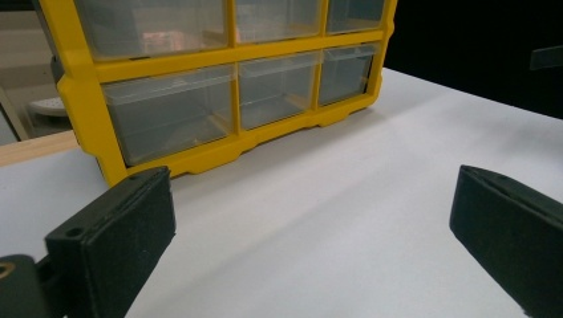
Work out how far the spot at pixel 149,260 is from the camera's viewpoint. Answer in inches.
It's 3.1 in away.
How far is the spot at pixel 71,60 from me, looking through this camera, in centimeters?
The depth is 19.4 cm.
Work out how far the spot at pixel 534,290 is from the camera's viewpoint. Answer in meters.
About 0.066 m from the camera.
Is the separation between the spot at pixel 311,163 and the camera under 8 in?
No.
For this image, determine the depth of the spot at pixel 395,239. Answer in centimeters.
Roughly 24.5 cm.
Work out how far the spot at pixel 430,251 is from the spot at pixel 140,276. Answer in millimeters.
approx 232 mm
